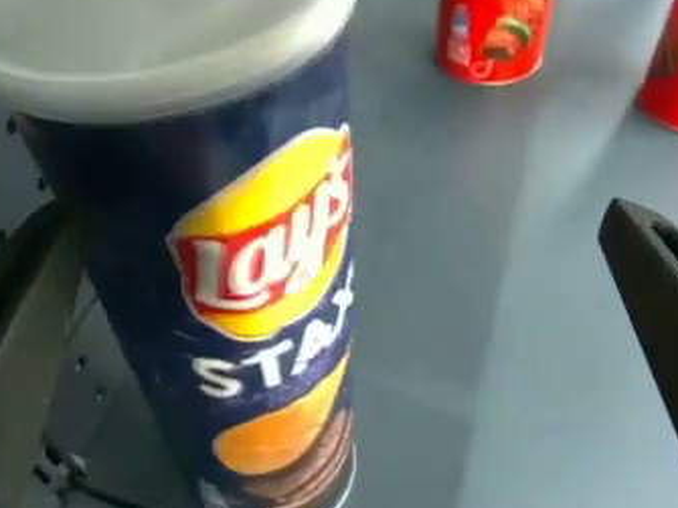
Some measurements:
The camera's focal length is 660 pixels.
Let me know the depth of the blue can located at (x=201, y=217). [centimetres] 11.5 centimetres
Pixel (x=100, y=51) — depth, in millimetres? 97 millimetres
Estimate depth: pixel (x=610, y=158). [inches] 15.0 inches
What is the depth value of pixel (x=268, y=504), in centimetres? 21.6 centimetres
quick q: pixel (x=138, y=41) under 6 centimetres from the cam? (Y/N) N
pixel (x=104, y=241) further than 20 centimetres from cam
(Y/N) N
